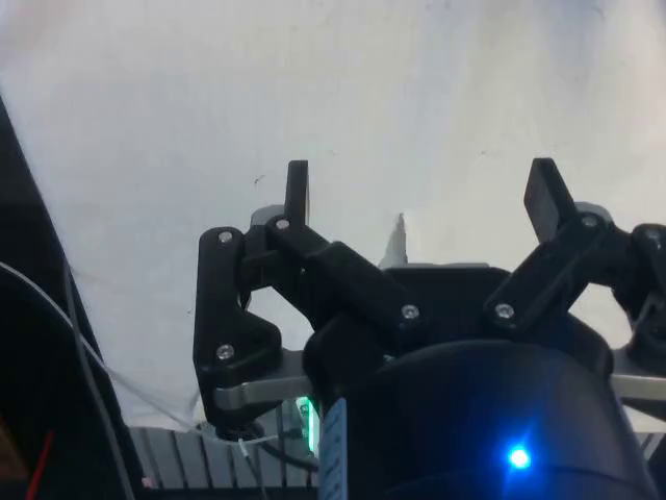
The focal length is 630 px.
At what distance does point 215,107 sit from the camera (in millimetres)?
591

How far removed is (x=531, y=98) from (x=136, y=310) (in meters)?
0.51

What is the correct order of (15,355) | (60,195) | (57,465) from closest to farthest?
(60,195) → (15,355) → (57,465)

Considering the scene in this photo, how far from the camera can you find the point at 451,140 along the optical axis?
61.4cm

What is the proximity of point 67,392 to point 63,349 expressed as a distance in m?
0.17

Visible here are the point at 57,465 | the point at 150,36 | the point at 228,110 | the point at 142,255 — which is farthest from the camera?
the point at 57,465

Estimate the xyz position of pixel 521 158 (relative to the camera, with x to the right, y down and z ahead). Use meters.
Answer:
(0.185, -0.101, 0.629)

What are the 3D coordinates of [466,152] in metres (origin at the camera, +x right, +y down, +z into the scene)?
(0.129, -0.107, 0.624)

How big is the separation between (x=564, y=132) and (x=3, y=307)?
137.6cm

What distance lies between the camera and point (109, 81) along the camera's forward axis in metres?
0.57

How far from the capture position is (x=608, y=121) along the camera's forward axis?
600 millimetres

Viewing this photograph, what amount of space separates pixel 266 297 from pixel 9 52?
0.36m

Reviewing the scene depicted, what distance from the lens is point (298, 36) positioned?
547mm

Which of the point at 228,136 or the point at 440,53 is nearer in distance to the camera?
the point at 440,53

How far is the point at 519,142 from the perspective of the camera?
0.62 m

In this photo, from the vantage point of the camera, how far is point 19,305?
151.5cm

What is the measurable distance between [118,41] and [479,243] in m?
0.41

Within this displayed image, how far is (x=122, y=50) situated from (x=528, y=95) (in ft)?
1.19

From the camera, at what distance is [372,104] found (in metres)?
0.59

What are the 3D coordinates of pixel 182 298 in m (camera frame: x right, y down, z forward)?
(-0.183, 0.045, 0.761)

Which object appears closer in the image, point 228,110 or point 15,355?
point 228,110

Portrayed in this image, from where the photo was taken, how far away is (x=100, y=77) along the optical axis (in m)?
0.57

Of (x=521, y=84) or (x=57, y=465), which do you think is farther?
(x=57, y=465)
